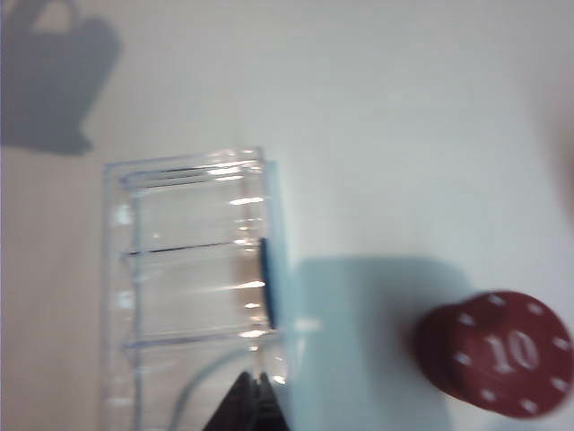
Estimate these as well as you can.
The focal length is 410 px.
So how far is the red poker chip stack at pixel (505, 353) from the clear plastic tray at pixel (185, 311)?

5.3 inches

